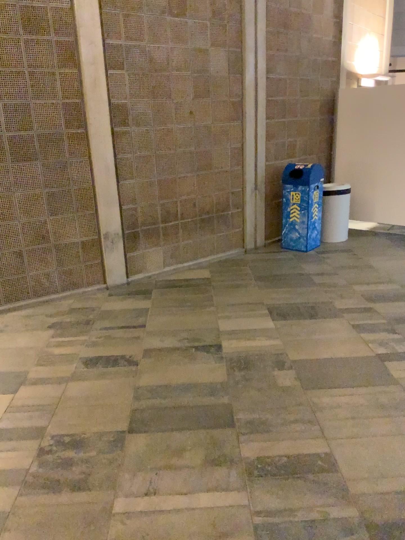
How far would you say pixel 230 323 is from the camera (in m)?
3.72

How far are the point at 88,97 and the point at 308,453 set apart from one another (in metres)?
3.45

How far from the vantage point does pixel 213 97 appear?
491cm

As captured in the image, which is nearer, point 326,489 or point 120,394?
point 326,489

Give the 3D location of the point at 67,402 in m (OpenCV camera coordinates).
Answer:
(-0.82, 0.84, 2.72)

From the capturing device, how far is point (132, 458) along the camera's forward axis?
7.41ft

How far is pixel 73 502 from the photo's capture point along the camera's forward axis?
6.58 ft

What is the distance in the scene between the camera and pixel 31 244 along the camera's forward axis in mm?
4133

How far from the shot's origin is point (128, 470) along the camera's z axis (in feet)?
7.14

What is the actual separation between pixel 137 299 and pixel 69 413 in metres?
1.75

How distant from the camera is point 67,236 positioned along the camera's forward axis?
4.28m

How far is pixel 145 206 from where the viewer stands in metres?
4.69

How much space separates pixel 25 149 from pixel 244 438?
303 cm

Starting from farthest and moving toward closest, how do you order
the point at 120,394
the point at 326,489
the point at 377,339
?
the point at 377,339
the point at 120,394
the point at 326,489

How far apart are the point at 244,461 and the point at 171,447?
1.29 feet

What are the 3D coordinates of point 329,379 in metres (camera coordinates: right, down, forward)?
(0.81, 0.73, 2.84)

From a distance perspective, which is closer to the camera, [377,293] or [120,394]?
[120,394]

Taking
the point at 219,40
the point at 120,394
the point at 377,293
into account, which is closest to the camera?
the point at 120,394

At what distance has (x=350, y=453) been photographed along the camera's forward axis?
2213mm

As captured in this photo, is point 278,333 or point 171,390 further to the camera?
point 278,333

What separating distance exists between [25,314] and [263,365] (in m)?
2.28

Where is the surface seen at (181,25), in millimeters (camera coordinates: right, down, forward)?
(-202, -2392, 4480)

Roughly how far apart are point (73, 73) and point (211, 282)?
2334 mm
